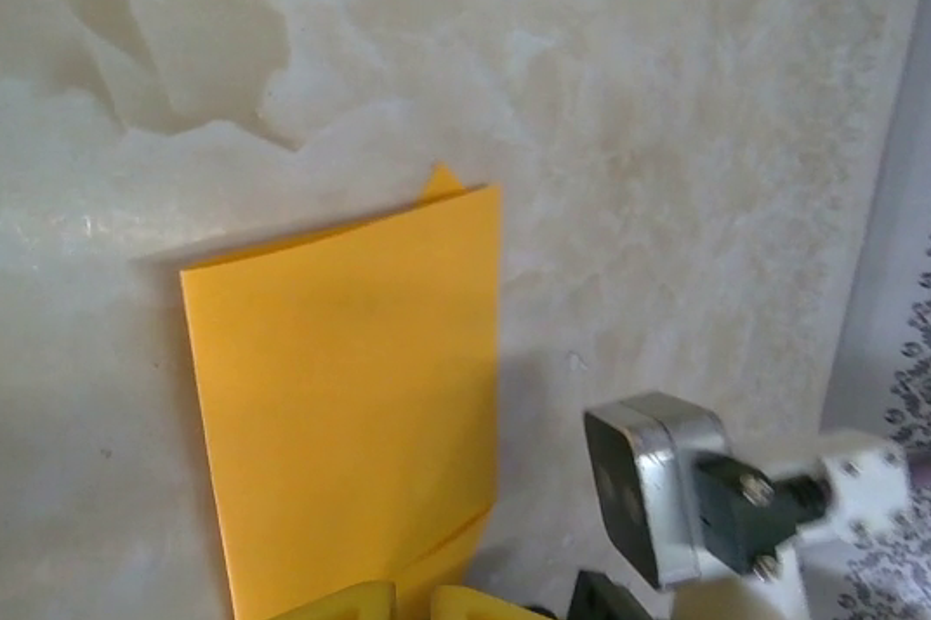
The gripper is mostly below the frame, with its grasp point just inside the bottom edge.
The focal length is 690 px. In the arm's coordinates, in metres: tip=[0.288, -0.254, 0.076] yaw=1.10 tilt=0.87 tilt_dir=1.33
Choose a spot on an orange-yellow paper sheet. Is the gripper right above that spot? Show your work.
Orange-yellow paper sheet: pixel (344, 344)
Spot straight below the gripper: (176, 487)
Gap right in the image ~ 0.041 m
Gap up in the image ~ 0.021 m
Image right, in the arm's axes = (cos(yaw), sin(yaw)) = (cos(1.10), sin(1.10)) = (0.454, 0.891)
Image up, in the arm's axes = (-sin(yaw), cos(yaw)) = (-0.891, 0.454)
Move = gap right * image right + gap up * image up = 0.041 * (0.454, 0.891) + 0.021 * (-0.891, 0.454) = (0.000, 0.046) m
Target = tip + move = (0.288, -0.254) + (0.000, 0.046) = (0.288, -0.208) m
Distance to move = sqrt(0.000**2 + 0.046**2) = 0.046 m
Lined up (within 0.02 m)? 0.046 >= 0.02, so no
